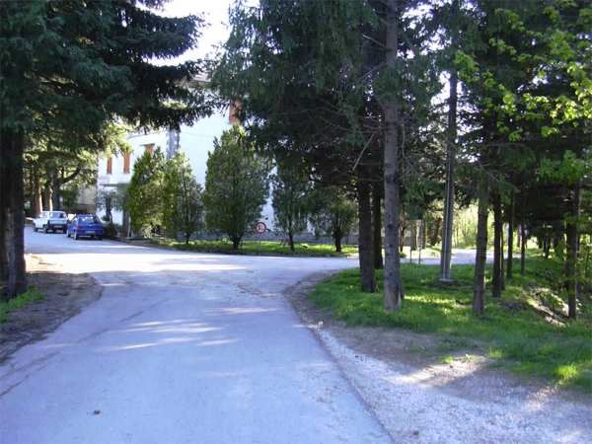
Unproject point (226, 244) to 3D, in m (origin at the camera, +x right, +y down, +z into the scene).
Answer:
(-3.89, 1.24, 31.67)

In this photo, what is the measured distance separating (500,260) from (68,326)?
1181 cm

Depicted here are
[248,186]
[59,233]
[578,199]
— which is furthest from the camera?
[59,233]

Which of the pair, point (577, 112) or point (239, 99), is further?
point (239, 99)

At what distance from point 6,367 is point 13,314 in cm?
372

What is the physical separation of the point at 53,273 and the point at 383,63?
11.8 metres

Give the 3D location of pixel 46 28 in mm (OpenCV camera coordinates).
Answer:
(-3868, -3010, 8797)

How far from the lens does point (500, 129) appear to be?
349 inches

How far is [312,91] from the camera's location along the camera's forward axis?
10031 millimetres

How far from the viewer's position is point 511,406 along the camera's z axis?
5.23 meters

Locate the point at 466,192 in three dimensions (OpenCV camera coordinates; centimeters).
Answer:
(392, -67, 1304)

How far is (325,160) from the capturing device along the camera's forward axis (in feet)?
41.5

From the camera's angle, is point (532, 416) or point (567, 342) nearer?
point (532, 416)

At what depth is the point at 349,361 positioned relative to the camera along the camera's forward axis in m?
6.97

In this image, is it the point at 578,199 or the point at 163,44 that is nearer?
the point at 163,44

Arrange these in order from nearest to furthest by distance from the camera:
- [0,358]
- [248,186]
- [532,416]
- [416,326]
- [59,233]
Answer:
[532,416], [0,358], [416,326], [248,186], [59,233]

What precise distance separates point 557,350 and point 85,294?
9.73 metres

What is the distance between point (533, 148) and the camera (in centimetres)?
1054

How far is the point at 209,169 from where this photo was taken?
3003 cm

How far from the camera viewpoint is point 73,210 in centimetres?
6569

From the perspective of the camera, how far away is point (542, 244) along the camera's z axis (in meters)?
33.3

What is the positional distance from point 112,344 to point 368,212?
7.72m

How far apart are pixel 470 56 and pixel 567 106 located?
153 centimetres
